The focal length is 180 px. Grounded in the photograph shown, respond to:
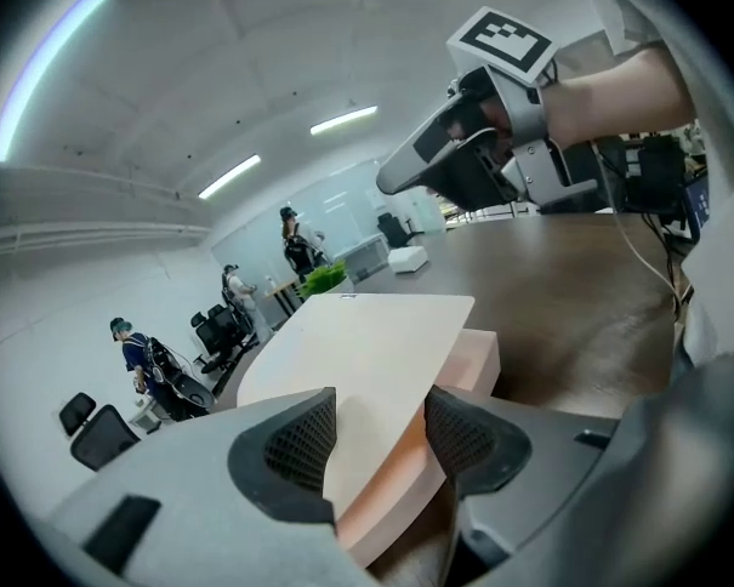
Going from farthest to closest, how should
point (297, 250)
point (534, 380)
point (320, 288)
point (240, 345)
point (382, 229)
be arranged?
point (382, 229) → point (240, 345) → point (297, 250) → point (320, 288) → point (534, 380)

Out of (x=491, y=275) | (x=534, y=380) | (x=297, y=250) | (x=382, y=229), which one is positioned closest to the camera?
(x=534, y=380)

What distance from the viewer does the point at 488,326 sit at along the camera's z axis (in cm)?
23.2

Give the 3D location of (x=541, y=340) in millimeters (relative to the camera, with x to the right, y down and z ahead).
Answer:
(208, 55, 163)

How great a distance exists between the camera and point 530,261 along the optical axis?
31.0 centimetres

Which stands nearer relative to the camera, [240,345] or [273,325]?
[240,345]

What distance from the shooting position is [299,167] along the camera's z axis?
3508mm

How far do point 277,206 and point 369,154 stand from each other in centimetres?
239.7

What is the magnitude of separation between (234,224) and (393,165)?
15.740ft

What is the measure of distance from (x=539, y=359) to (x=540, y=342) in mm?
27

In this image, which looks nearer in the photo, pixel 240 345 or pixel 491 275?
pixel 491 275

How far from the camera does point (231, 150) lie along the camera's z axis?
258.1 centimetres

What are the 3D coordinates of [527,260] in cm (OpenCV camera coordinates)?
(35.0, -7.6, 32.0)

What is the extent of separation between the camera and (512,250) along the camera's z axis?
39.0 centimetres

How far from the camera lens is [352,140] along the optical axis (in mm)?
3518

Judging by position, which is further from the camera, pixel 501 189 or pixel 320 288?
pixel 320 288

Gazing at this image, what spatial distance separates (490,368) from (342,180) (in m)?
4.482

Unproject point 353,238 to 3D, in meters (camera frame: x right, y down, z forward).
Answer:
(-0.306, -1.251, 4.061)

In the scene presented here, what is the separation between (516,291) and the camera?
260 mm

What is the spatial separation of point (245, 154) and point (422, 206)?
4476mm

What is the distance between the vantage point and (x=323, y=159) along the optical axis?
3.543 meters

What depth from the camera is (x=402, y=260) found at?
0.584m

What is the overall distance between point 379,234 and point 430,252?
3018 millimetres
